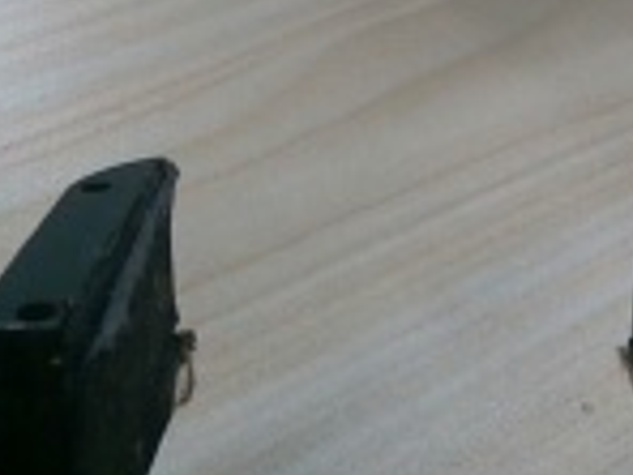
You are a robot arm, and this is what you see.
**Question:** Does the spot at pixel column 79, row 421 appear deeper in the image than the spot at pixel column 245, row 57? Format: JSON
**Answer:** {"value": false}

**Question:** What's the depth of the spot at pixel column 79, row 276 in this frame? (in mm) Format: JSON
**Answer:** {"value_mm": 74}

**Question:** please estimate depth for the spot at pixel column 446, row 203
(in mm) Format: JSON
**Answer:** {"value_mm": 149}

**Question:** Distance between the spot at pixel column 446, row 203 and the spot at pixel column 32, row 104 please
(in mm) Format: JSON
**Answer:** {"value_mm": 72}

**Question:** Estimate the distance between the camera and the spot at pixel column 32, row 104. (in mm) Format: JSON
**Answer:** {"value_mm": 158}

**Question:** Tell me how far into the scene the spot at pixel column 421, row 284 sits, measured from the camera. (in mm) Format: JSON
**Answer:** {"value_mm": 138}

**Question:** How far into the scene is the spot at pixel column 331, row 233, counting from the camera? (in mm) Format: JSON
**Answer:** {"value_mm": 143}

